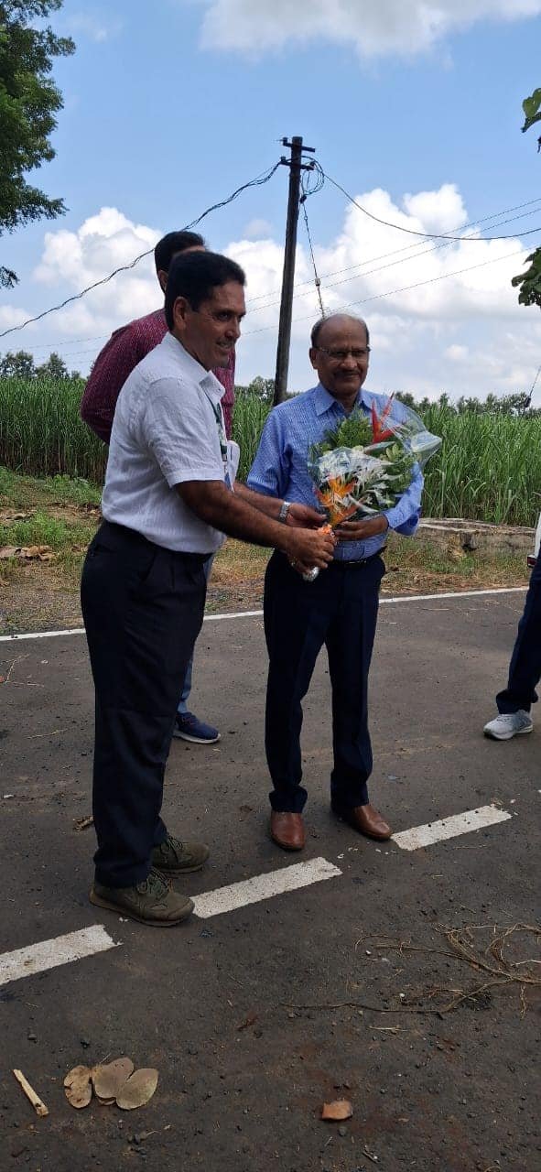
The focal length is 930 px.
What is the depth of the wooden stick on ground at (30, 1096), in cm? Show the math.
Edges: (14, 1069), (45, 1116)
Actual size ≈ 14.6 cm
Apparent size = √((45 − 14)² + (1116 − 1069)²) = 56 px
Depth = focal length × actual size ÷ apparent size = 930 × 14.6 ÷ 56 = 242.5 cm
